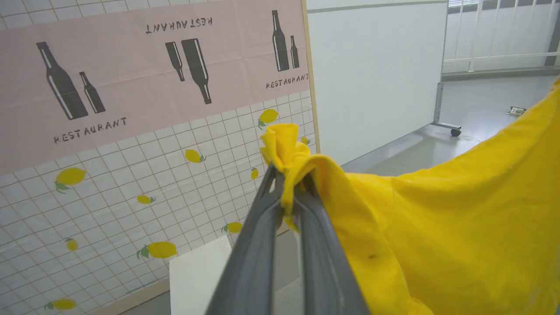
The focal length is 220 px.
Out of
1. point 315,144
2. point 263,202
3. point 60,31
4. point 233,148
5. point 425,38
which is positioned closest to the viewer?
point 263,202

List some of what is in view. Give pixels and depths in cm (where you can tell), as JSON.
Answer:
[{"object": "garment", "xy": [437, 227]}, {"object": "white box", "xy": [197, 276], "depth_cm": 70.7}]

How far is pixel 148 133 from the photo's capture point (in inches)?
24.00

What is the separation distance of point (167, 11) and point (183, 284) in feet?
2.686

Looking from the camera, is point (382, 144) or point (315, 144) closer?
point (315, 144)

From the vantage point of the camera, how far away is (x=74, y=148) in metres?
0.540

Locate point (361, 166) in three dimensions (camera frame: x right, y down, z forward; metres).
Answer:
(0.542, 0.108, 1.395)

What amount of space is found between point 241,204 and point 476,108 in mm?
2242

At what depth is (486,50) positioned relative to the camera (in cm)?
247.7

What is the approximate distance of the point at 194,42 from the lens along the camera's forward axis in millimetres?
591

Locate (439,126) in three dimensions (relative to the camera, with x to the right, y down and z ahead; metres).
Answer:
(1.288, -0.184, 1.684)

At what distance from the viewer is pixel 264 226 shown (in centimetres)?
6.9

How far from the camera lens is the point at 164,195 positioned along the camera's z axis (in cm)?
68.9

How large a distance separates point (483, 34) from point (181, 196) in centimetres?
362.7

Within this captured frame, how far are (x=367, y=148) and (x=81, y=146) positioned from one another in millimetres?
1343

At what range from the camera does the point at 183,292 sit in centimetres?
66.4

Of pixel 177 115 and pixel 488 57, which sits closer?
pixel 177 115

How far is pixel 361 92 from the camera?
3.832 ft
